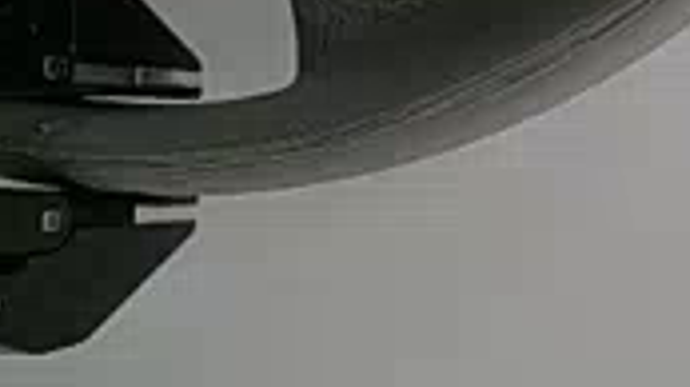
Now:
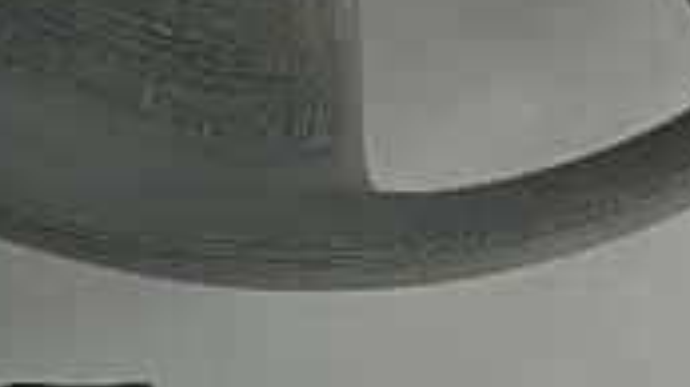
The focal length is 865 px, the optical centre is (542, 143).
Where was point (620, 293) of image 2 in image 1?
[530, 343]
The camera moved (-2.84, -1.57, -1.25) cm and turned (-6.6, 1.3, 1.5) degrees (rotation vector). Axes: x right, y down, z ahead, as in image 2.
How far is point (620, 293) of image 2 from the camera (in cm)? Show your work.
Same point in image 1: (530, 343)
Lens distortion: small
With the camera's turn undone = (530, 343) rotated by (6.6, -1.3, -1.5) degrees = (515, 241)
Parallax in x = 515 - 620 = -105 px
Pixels from centre = 515 - 542 = -27 px
Depth = (focal length × move right - pixels from centre × move ahead) / parallax = (865 × (-2.84) - (-27) × (-1.25)) / (-105) = (-2456.6 - 33.75) / (-105) = -2490.35 / (-105) = 23.7 cm
